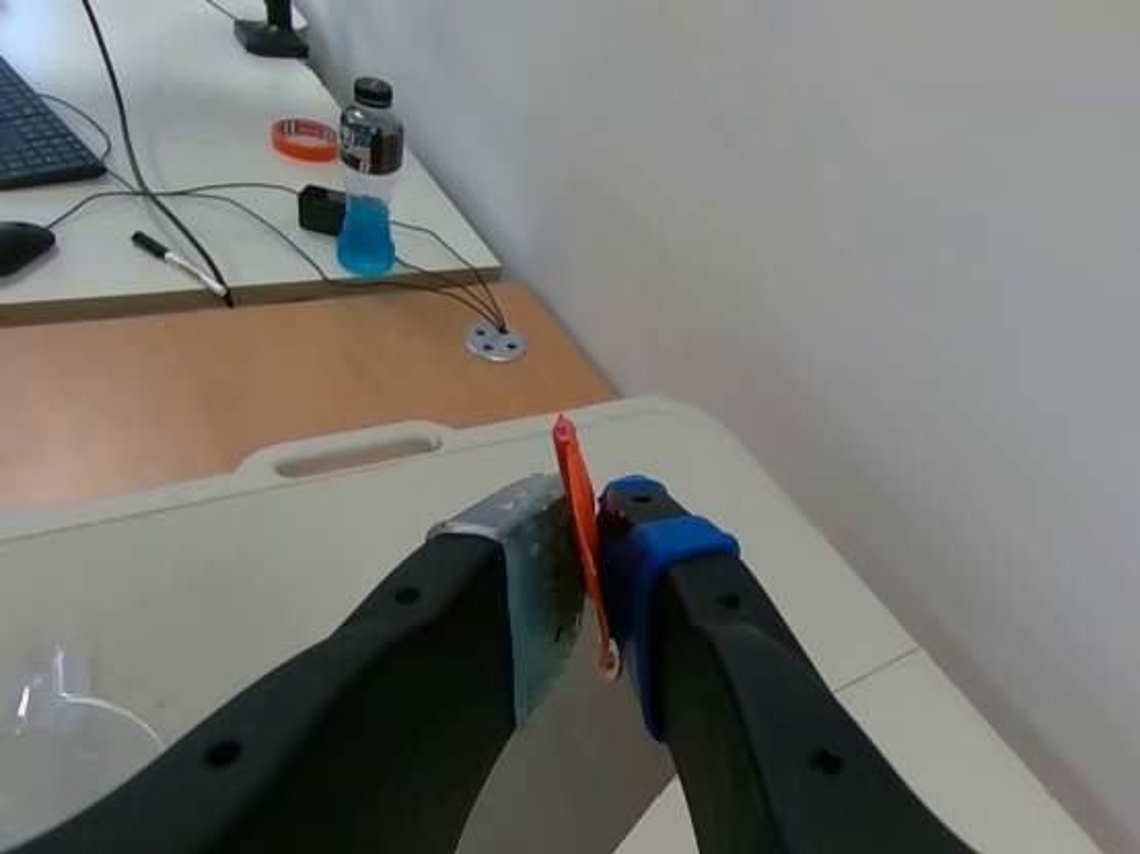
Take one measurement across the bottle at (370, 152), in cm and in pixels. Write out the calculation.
Real span ~ 21.9 cm
Edge pixels: (369, 274), (372, 79)
Span in pixels = sqrt((372 - 369)**2 + (274 - 79)**2) = 195 px
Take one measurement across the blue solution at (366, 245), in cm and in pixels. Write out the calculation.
Real span ~ 8.7 cm
Edge pixels: (366, 198), (366, 274)
Span in pixels = 274 - 198 = 76 px
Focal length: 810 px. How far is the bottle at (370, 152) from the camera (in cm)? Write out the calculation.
Distance = focal length * real span / span in pixels = 810 * 21.9 / 195 = 91.0 cm
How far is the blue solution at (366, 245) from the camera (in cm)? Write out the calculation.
Distance = focal length * real span / span in pixels = 810 * 8.7 / 76 = 92.7 cm
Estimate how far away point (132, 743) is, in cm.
28.2
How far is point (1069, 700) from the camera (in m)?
0.596
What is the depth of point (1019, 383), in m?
0.574
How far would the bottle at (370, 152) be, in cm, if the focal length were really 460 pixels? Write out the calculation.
Distance = focal length * real span / span in pixels = 460 * 21.9 / 195 = 51.7 cm
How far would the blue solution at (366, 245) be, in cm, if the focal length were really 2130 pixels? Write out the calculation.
Distance = focal length * real span / span in pixels = 2130 * 8.7 / 76 = 243.8 cm
